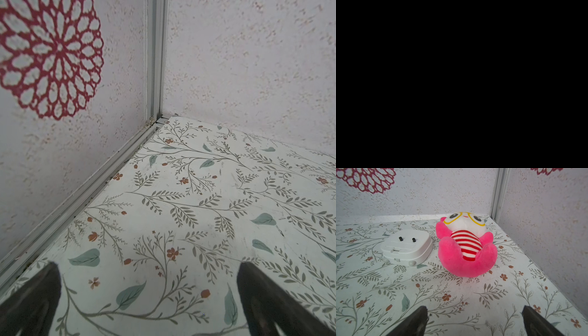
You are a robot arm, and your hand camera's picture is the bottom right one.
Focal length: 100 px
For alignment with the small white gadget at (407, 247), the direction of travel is left.
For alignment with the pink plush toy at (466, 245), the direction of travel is left.
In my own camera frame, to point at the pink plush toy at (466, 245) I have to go up.
